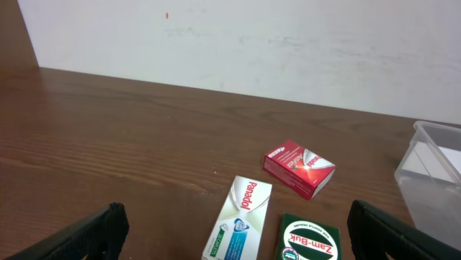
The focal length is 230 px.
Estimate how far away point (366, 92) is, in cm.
58.2
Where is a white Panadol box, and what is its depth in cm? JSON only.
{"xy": [233, 245], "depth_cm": 23.1}
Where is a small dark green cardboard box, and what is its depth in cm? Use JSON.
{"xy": [310, 241], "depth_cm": 24.6}
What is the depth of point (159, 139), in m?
0.411
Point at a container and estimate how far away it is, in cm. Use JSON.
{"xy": [428, 176], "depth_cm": 30.0}
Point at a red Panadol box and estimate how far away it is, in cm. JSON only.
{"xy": [292, 162], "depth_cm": 34.6}
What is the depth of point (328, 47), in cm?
53.2
